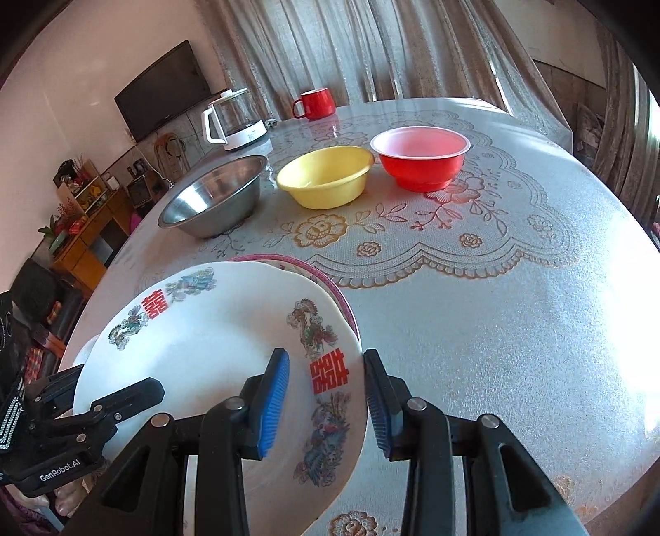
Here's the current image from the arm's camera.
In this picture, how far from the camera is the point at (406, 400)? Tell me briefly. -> Somewhere near 3.2 inches.
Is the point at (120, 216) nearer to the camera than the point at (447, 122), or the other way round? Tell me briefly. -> Looks like the point at (447, 122).
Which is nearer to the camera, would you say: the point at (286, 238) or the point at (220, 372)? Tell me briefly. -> The point at (220, 372) is in front.
